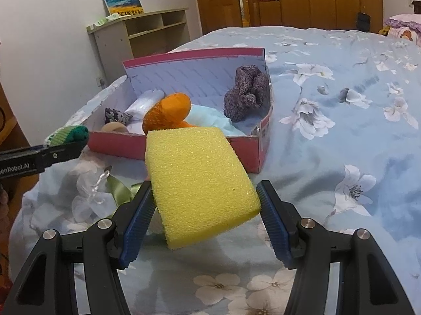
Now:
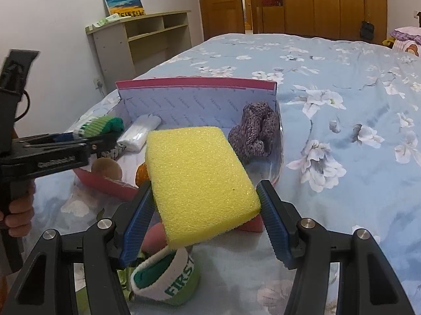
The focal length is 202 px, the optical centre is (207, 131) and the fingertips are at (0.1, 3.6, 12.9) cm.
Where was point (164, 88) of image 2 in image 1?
[166, 62]
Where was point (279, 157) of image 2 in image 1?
[270, 107]
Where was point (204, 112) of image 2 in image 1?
[202, 81]
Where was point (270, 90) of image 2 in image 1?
[259, 56]
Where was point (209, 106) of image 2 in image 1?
[207, 75]
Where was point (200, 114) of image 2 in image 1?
[198, 84]
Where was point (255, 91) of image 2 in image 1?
[247, 58]
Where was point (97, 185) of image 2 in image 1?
[105, 146]
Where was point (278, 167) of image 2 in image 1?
[268, 111]
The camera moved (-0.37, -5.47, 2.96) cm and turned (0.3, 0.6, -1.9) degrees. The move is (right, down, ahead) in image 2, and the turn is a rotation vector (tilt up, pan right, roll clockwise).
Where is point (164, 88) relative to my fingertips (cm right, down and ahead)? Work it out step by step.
Match in image 1: (166, 62)
Lens distortion: too large to triangulate
Estimated depth ≈ 31.0 cm
Right of the camera ≈ -6.8 cm
Down from the camera ≈ -6.9 cm
From the fingertips = (right, down, depth) − fingertips = (-6.8, -6.9, 31.0) − (0.1, 3.6, 12.9) = (-6.9, -10.5, 18.1) cm
Would closing now pinch that exact spot? no
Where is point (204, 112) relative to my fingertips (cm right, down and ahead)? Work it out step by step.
Match in image 1: (202, 81)
Lens distortion: small
Corrected for the turn = (202, 81) rotated by (-0.3, -0.6, 1.9) degrees = (202, 82)
Parallax in y = 82 − 112 = -30 px
Pixels from centre = 82 − 131 = -49 px
Depth = (focal length × move down − pixels from centre × move ahead) ÷ parallax = (202 × (-5.47) − (-49) × 2.96) ÷ (-30) = (-1104.94 − (-145.04)) ÷ (-30) = -959.9 ÷ (-30) = 32.0 cm
Right of the camera = (x − centre x) × depth ÷ focal length = (204 − 207) × 32.0 ÷ 202 = -0.5 cm
Down from the camera = (y − centre y) × depth ÷ focal length = (112 − 131) × 32.0 ÷ 202 = -3.0 cm
From the fingertips = (right, down, depth) − fingertips = (-0.5, -3.0, 32.0) − (0.1, 3.6, 12.9) = (-0.6, -6.6, 19.1) cm
Would closing now pinch that exact spot? no
